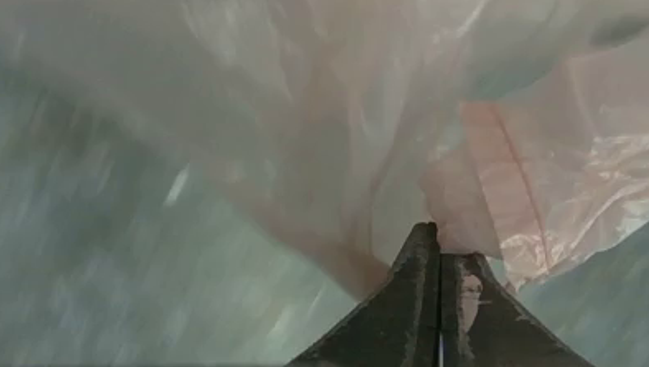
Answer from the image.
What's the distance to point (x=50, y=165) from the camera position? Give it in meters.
About 0.225 m.

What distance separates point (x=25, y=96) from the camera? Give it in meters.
Approximately 0.221 m.

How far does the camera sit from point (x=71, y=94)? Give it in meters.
0.225 m, roughly.

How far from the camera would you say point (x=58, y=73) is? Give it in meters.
0.224 m or so.

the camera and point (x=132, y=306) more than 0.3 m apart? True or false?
False.

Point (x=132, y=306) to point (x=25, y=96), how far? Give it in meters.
It's about 0.071 m.

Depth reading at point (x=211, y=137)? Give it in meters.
About 0.236 m.

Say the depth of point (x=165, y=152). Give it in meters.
The depth is 0.237 m.

